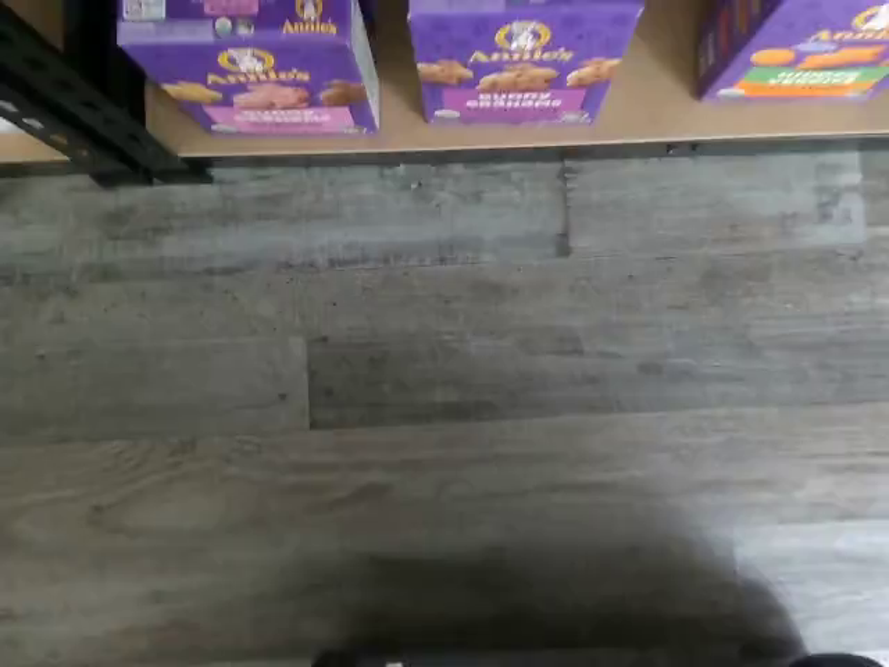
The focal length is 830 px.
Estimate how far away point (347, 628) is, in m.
0.73
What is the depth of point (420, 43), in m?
0.53
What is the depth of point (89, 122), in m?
0.60
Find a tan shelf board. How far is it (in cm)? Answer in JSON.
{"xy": [649, 104], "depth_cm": 69.1}
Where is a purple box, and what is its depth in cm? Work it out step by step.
Pixel: (497, 61)
Opposite edges: (417, 61), (620, 61)
Apparent size = 620 - 417 = 203 px
True size ≈ 13.5 cm
Depth = focal length * true size / apparent size = 830 * 13.5 / 203 = 55.2 cm
